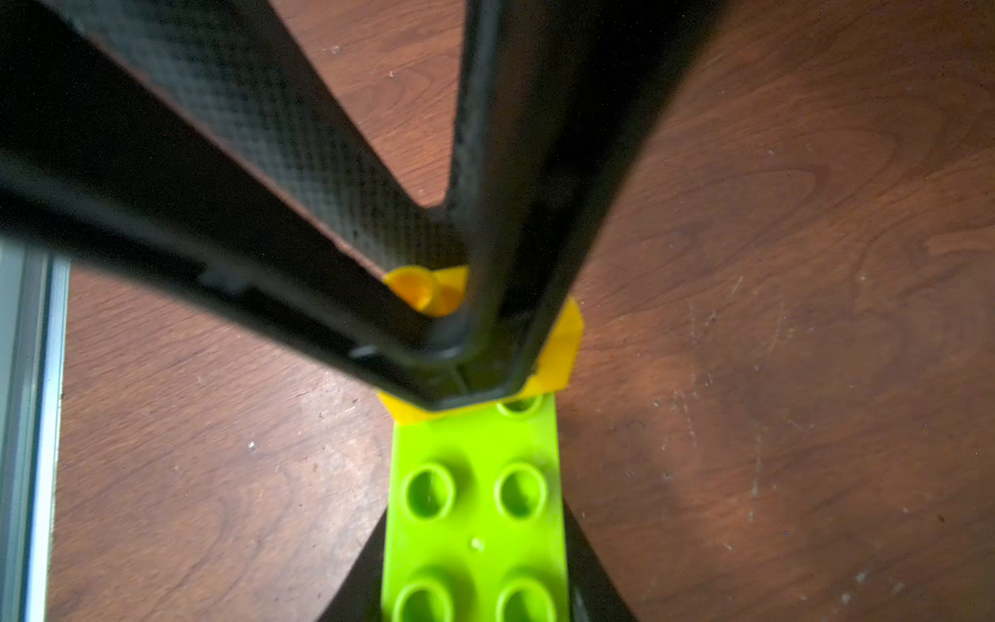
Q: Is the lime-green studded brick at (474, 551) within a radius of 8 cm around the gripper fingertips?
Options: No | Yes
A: Yes
